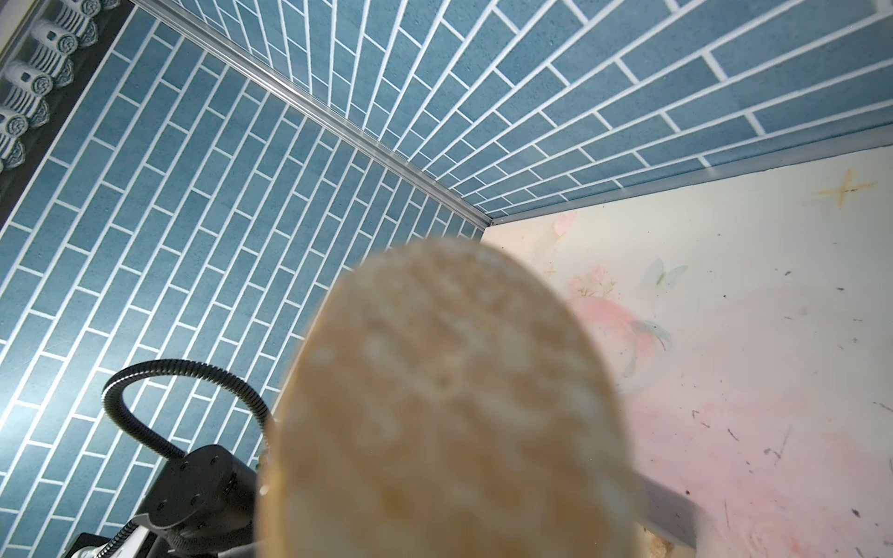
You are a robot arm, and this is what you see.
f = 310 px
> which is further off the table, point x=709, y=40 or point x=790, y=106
Point x=709, y=40
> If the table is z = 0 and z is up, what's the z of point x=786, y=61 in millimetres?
86 mm
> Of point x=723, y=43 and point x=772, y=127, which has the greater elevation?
Point x=723, y=43
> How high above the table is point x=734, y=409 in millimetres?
0 mm
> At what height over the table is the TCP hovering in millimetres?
284 mm
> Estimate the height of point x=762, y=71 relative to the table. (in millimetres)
86 mm
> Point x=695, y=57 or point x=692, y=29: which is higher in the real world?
Point x=692, y=29
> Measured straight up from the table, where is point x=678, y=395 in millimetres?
0 mm
